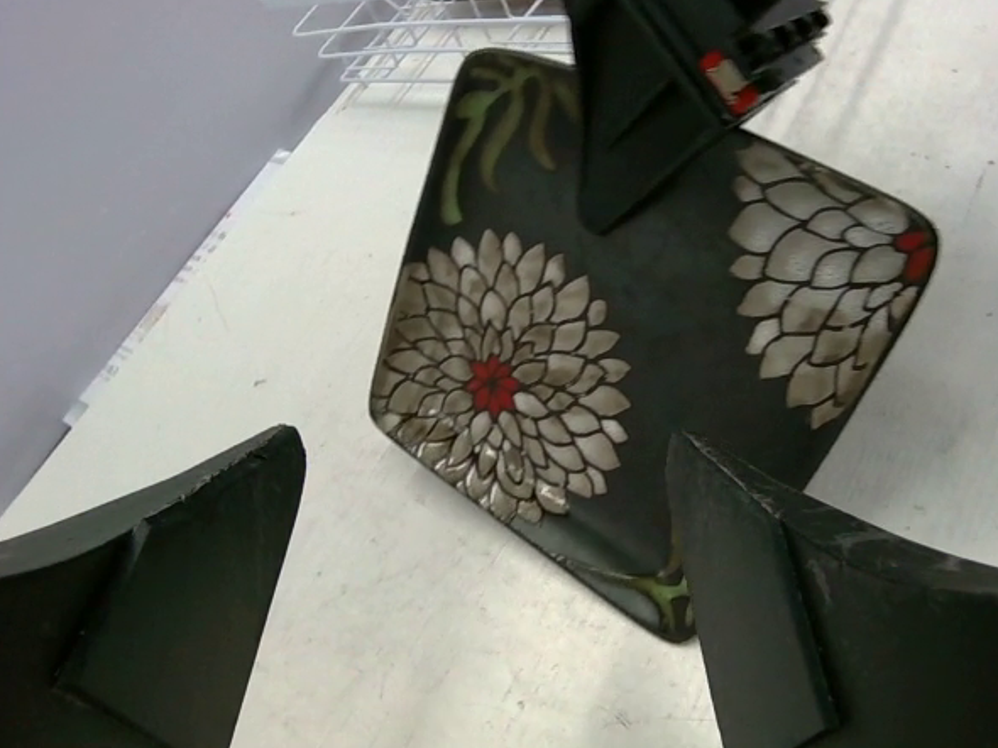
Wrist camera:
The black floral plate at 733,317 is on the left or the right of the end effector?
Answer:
For the black floral plate at 733,317, it's right.
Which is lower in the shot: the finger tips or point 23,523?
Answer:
In the shot, point 23,523 appears lower than the finger tips.
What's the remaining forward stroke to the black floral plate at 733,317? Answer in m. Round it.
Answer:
The black floral plate at 733,317 is 0.09 meters ahead.
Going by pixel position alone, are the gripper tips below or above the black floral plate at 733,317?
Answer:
In the image, the gripper tips are below the black floral plate at 733,317.
